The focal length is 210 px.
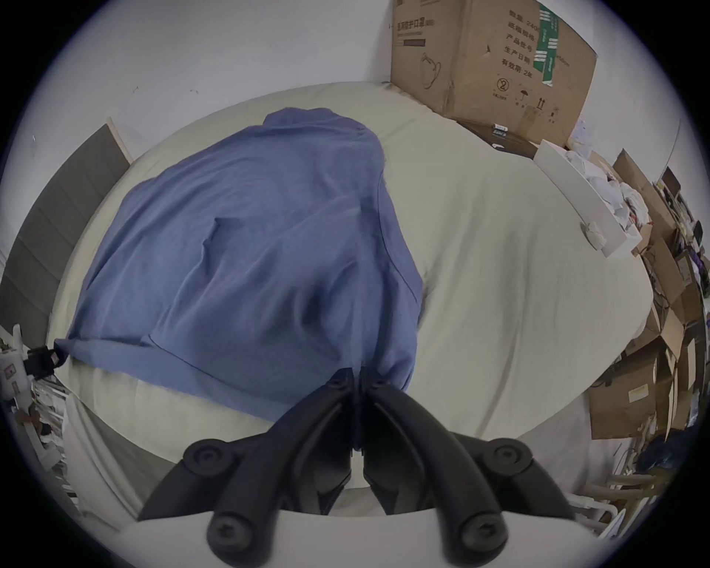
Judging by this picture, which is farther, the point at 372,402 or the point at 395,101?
the point at 395,101

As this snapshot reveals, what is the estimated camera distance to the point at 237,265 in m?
0.171

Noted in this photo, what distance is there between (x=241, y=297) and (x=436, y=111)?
0.626 metres

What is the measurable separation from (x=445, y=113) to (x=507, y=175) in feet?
0.940

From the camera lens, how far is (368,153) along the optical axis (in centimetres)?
24.4

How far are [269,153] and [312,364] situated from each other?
0.304m

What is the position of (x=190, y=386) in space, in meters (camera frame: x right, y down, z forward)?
(-0.139, 0.086, 0.128)

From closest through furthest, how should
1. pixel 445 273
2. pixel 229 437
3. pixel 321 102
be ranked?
pixel 229 437 < pixel 445 273 < pixel 321 102

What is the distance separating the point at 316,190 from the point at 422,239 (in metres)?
0.125

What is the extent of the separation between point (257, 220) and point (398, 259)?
0.148 m

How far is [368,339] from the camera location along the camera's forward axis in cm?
14.3

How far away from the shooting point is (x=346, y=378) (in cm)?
9.4

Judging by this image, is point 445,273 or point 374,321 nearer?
point 374,321

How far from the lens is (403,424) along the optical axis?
0.201 feet

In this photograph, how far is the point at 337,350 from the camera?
0.144 m

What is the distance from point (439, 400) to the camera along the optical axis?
4.94 inches

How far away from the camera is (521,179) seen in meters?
0.257

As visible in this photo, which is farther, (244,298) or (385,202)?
(385,202)

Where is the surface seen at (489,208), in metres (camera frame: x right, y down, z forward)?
(0.167, -0.094, 0.215)

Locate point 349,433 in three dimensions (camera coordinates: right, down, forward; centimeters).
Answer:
(-0.2, 6.8, 8.0)

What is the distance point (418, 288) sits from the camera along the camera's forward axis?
0.162 metres

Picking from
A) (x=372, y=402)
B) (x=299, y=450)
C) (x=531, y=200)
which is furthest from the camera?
(x=531, y=200)

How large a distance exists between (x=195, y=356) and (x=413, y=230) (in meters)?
0.230
